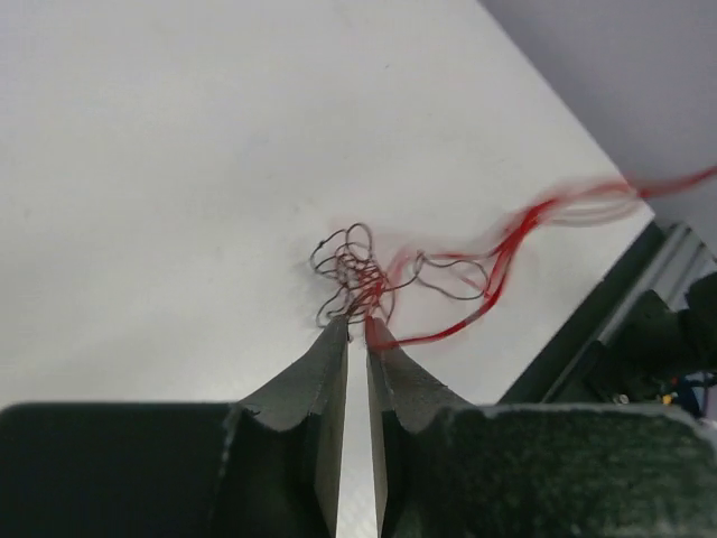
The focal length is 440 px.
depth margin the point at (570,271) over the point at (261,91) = 8.8 cm
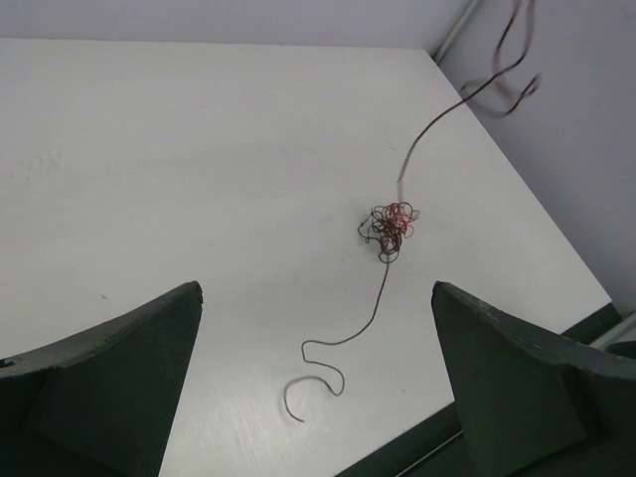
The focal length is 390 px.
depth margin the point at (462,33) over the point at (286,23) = 18.9 cm
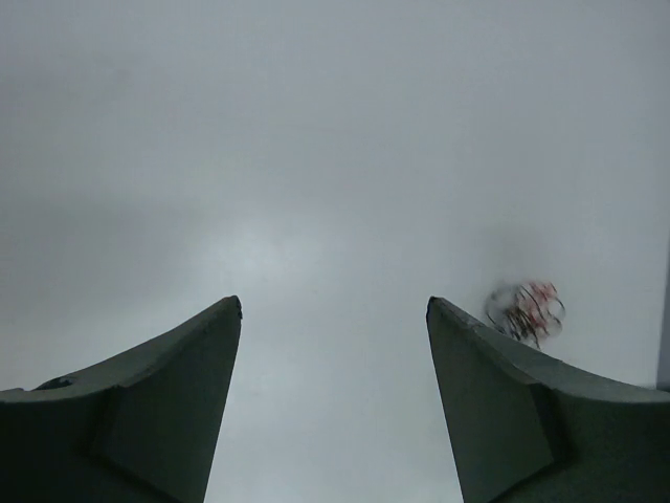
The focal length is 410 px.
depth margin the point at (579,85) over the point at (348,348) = 13.8 cm
